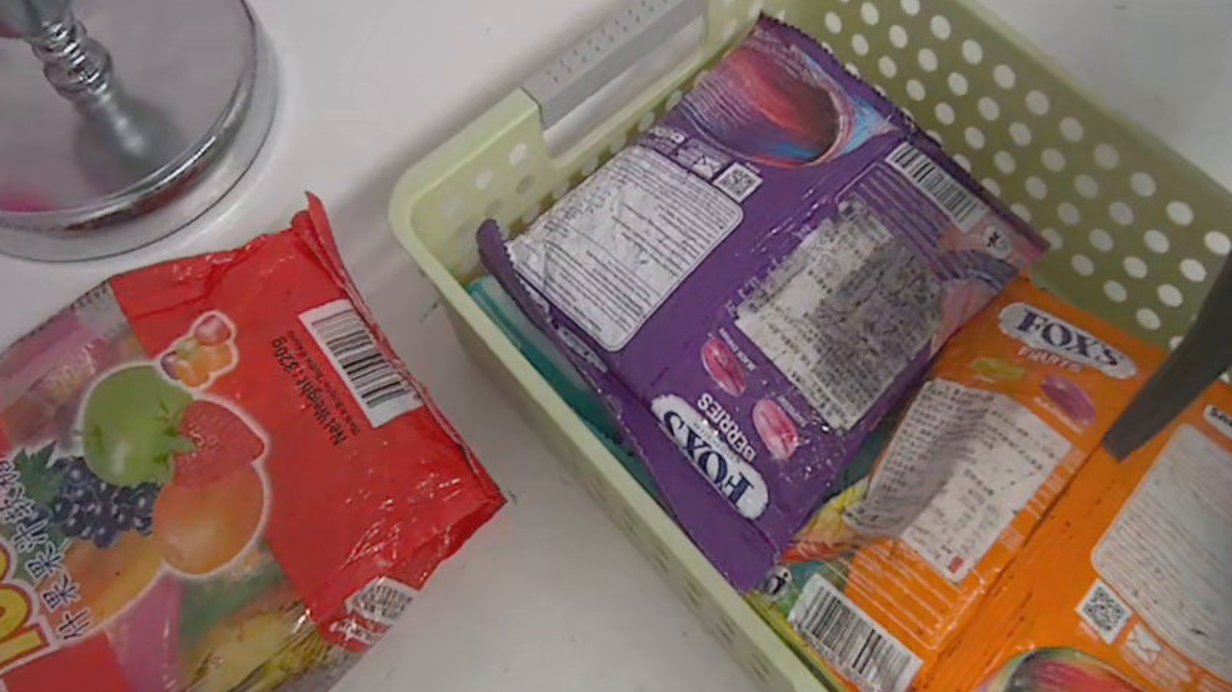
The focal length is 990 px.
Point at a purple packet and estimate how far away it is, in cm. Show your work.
Pixel: (756, 271)
Edge pixels: (612, 413), (891, 105)
Size in the image = sqrt((891 - 612)^2 + (413 - 105)^2) = 416 px
Physical size ≈ 14.7 cm
Depth = focal length * physical size / size in the image = 990 * 14.7 / 416 = 35.0 cm
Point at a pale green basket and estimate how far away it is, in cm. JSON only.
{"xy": [1142, 223], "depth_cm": 35.1}
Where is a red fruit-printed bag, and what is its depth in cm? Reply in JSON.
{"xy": [183, 500], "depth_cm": 30.9}
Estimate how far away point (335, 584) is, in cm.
30.2
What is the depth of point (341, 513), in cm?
30.9
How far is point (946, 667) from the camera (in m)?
0.279
